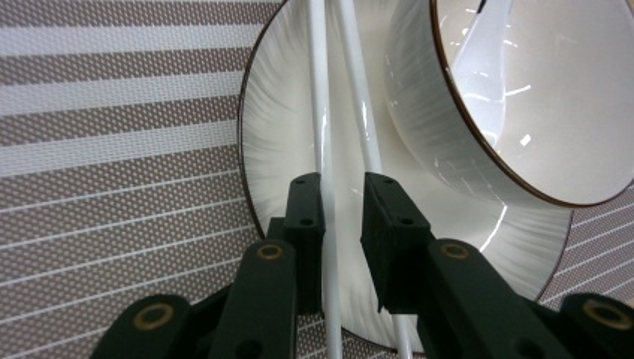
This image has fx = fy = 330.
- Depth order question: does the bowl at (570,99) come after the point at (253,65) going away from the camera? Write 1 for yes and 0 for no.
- 1
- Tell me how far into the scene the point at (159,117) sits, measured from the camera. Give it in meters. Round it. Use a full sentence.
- From the lens, the point at (159,117) is about 0.14 m away.
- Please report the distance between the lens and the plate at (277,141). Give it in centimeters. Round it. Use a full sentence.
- Measured from the camera, the plate at (277,141) is 14 cm away.
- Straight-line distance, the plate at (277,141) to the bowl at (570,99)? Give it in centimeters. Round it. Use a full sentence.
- A straight line from the plate at (277,141) to the bowl at (570,99) would be 14 cm long.
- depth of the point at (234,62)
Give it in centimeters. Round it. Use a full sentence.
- The point at (234,62) has a depth from the camera of 15 cm.
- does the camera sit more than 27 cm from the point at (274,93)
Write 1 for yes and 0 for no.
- 0
